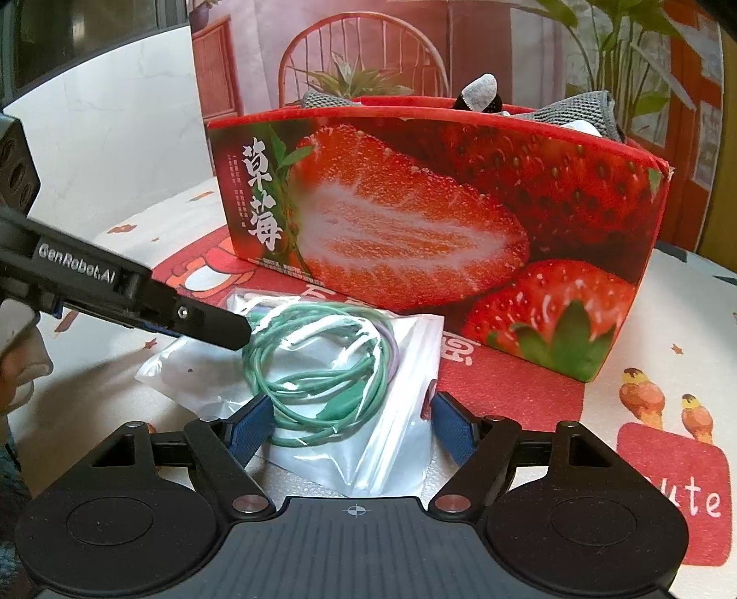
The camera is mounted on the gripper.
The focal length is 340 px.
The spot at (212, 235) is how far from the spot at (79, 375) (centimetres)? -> I'd say 22.4 centimetres.
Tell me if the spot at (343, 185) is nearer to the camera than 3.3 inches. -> no
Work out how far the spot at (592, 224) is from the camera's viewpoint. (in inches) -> It's roughly 4.7 inches from the lens.
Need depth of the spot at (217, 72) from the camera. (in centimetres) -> I'd say 70.8 centimetres.
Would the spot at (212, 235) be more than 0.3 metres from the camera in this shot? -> yes
